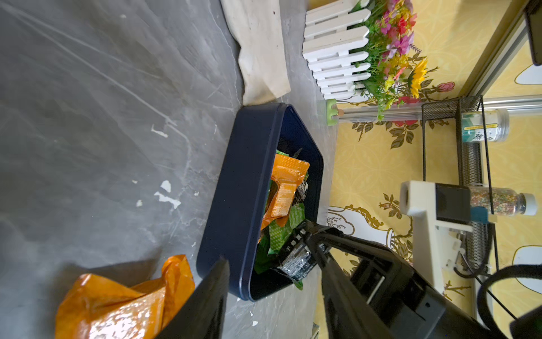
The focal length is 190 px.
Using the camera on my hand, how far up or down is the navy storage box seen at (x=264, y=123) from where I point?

Up 3.6 cm

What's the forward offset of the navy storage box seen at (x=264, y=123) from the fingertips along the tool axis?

13.0 cm

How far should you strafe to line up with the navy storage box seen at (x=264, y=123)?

Left 0.8 cm

